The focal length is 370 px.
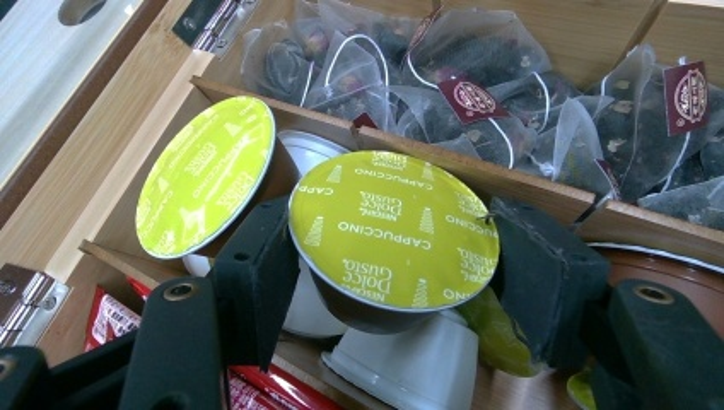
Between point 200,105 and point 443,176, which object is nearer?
point 443,176

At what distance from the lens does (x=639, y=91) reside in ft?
0.383

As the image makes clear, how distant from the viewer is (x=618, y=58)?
0.129 meters

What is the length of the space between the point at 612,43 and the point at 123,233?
7.17 inches

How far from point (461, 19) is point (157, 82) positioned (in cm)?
11.6

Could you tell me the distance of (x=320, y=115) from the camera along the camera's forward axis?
121mm

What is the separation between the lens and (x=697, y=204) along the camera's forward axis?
116 mm

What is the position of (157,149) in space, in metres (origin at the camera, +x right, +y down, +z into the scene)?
(-0.074, -0.020, 0.134)

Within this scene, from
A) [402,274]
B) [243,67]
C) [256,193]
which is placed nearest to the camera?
[402,274]

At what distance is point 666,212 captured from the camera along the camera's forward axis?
4.67 inches

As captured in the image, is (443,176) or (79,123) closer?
(443,176)

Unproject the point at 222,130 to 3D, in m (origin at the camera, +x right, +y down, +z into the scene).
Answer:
(-0.041, -0.022, 0.110)

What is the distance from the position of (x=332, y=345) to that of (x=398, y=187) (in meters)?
0.066

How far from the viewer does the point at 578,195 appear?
0.095m

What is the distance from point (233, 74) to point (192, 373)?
0.411 ft

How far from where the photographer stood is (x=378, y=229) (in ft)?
0.256

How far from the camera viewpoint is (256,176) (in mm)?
94

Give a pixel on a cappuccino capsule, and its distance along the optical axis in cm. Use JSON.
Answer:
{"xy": [393, 226], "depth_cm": 7.9}
